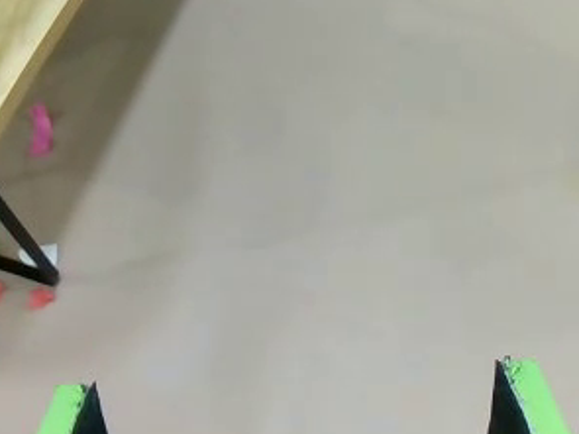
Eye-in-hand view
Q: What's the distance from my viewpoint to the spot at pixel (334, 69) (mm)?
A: 601 mm
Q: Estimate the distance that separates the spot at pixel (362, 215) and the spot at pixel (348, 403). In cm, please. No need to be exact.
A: 14 cm
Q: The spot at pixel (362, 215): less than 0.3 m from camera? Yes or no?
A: no
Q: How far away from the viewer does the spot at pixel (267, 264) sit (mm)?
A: 516 mm
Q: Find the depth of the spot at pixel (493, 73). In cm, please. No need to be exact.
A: 59 cm
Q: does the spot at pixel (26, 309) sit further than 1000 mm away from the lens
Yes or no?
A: no
